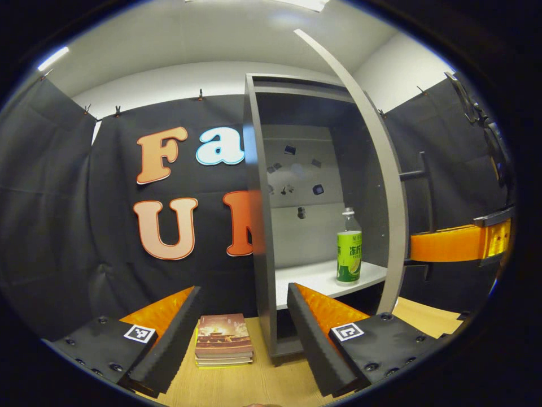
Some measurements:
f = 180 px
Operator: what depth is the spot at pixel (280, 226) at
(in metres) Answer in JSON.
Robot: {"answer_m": 0.612}
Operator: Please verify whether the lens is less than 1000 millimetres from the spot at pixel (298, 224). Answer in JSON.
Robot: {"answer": true}
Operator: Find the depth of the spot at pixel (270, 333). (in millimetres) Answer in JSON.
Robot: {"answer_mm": 318}
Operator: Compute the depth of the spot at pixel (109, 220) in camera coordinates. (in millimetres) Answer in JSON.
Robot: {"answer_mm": 582}
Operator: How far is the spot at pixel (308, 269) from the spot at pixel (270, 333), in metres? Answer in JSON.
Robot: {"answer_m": 0.282}
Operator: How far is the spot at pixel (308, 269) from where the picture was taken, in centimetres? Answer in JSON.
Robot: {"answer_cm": 55.7}
